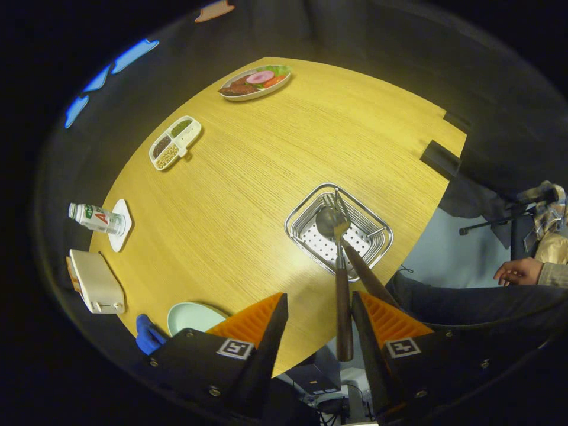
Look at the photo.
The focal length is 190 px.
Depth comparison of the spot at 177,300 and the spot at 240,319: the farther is the spot at 177,300.
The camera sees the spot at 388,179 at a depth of 27.9 centimeters.
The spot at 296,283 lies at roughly 26.5 centimeters from the camera.
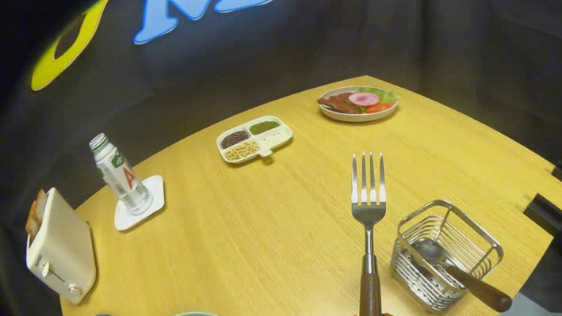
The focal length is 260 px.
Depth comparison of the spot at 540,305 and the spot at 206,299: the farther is the spot at 540,305.
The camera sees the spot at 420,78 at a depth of 89.4 centimeters.
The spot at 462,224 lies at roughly 28.3 centimeters from the camera.
